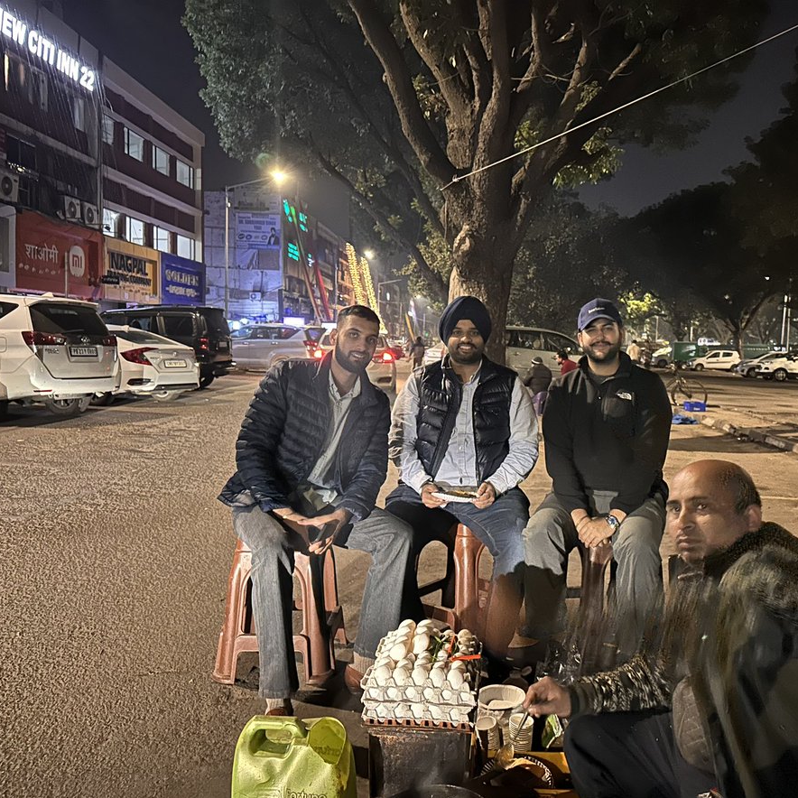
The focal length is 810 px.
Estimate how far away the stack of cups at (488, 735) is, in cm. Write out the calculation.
Endpoints: (482, 712), (492, 757)
Physical span ≈ 17.2 cm
Apparent span = √((492 - 482)² + (757 - 712)²) = 46 px
Depth = focal length · physical span / apparent span = 810 · 17.2 / 46 = 302.9 cm
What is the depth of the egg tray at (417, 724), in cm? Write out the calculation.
Endpoints: (362, 721), (474, 728)
Physical span ≈ 36.9 cm
Apparent span = √((474 - 362)² + (728 - 721)²) = 112 px
Depth = focal length · physical span / apparent span = 810 · 36.9 / 112 = 266.9 cm
